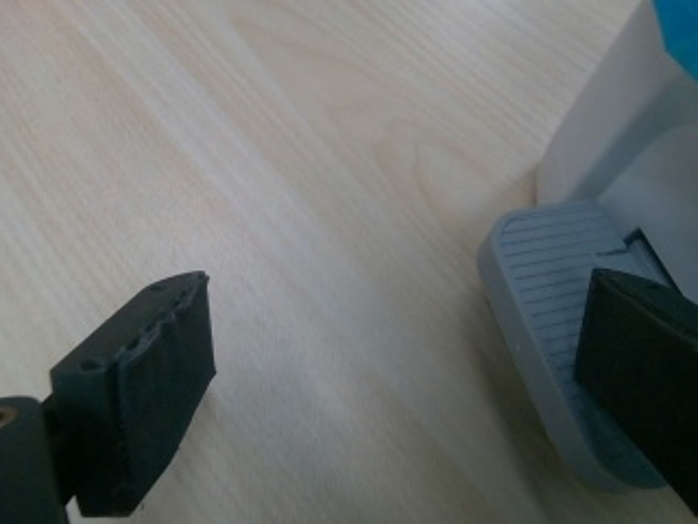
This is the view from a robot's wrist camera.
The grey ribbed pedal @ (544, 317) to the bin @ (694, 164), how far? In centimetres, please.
4.8
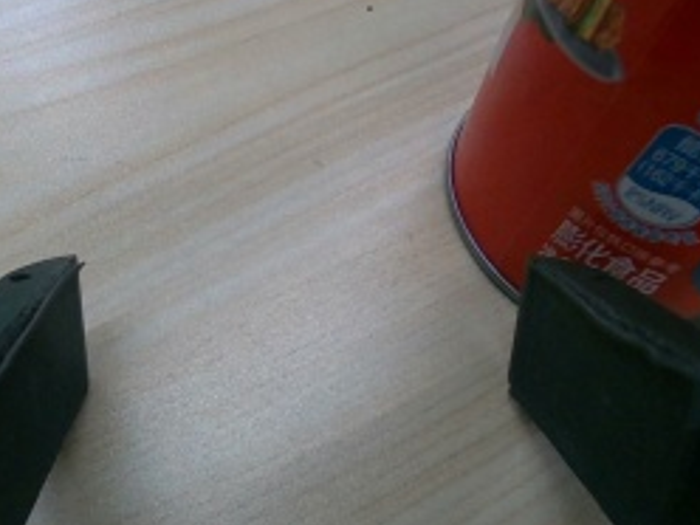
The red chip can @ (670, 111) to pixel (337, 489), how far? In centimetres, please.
7.1
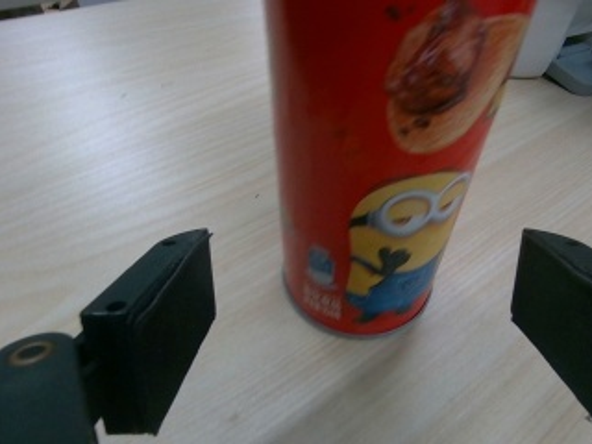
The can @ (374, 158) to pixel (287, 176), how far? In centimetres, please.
3.3
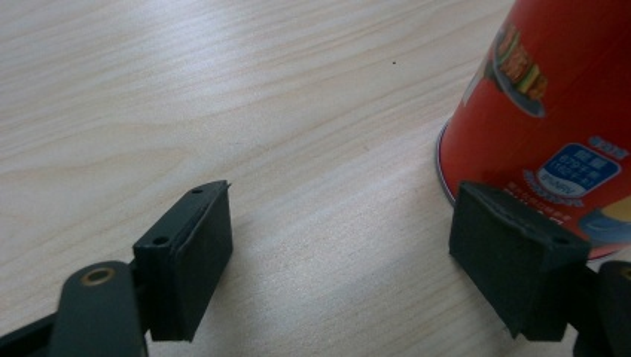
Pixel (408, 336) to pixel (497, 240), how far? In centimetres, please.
4.2
